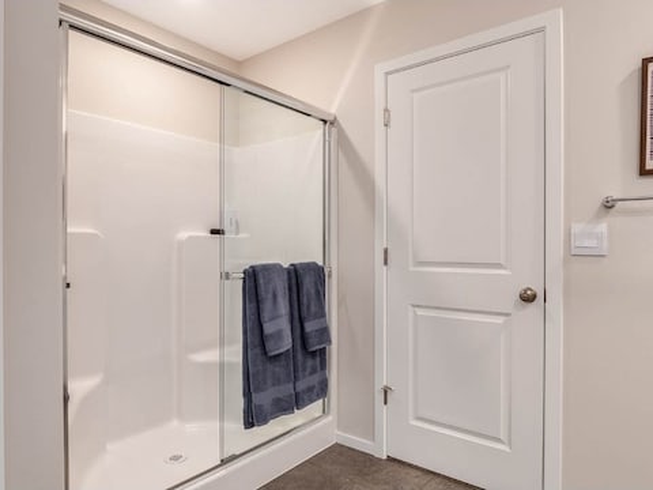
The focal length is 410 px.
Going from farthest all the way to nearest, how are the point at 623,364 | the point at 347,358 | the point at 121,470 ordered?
the point at 347,358 → the point at 121,470 → the point at 623,364

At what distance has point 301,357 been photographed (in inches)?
85.9

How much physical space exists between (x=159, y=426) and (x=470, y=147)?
7.60 feet

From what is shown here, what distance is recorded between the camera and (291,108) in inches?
89.2

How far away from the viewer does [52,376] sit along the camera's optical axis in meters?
1.22

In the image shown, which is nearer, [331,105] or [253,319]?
[253,319]

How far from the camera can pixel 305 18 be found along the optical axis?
249cm

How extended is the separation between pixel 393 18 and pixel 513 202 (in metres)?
1.22

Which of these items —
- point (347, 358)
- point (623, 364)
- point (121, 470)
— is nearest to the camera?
point (623, 364)

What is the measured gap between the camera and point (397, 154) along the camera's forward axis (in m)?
2.24

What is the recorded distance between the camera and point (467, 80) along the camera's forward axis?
6.59ft

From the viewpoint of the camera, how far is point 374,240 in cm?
234

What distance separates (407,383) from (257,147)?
1466 millimetres

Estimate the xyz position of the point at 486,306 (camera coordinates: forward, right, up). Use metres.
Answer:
(1.97, 0.76, -0.30)

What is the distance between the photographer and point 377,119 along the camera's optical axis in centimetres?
232

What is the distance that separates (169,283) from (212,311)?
0.32 meters

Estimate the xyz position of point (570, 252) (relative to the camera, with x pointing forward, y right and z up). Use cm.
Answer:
(174, 103, -3)

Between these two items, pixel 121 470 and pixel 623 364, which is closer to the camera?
pixel 623 364

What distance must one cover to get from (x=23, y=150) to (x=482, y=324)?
191cm

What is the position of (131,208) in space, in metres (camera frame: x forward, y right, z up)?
(2.41, -1.14, 0.21)

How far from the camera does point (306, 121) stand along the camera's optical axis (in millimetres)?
2361

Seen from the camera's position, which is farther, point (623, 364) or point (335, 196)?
point (335, 196)

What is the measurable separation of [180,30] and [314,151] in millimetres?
1245
